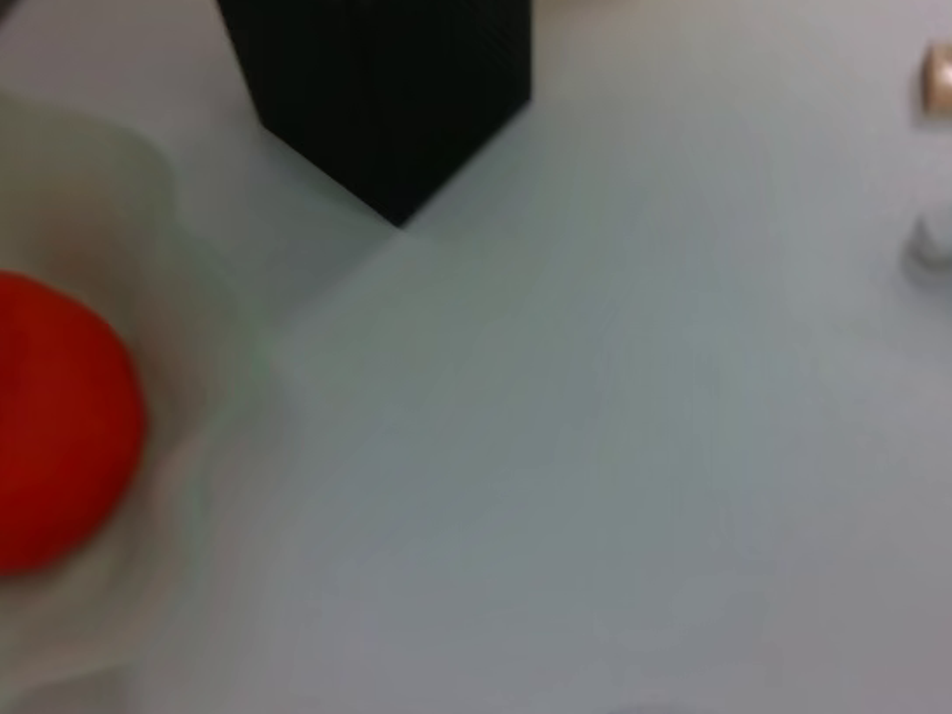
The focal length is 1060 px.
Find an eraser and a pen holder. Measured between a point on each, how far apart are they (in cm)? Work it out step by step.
Eraser: at (951, 76), depth ≈ 34.9 cm
Pen holder: at (384, 46), depth ≈ 28.6 cm
Offset in the image plane ≈ 18.3 cm
Depth offset = 34.9 − 28.6 = 6.3 cm
Total distance = √(offset in the image plane² + depth offset²) = √(18.3² + 6.3²) = 19.4 cm
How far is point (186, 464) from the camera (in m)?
0.27
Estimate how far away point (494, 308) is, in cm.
34.3
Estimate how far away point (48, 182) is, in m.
0.33
